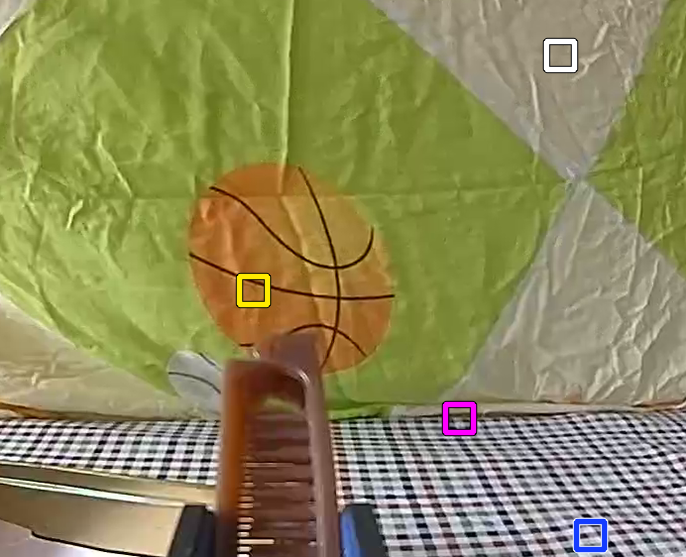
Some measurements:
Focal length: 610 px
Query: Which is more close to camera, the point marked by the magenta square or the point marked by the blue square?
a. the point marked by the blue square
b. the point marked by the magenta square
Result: a.
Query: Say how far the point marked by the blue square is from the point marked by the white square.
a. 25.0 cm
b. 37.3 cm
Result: b.
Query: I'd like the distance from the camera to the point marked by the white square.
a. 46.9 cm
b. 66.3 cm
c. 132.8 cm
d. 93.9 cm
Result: a.
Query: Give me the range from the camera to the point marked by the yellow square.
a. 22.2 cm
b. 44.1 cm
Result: b.
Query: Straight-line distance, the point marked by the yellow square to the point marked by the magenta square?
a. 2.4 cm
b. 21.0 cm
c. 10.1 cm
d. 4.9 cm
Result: b.
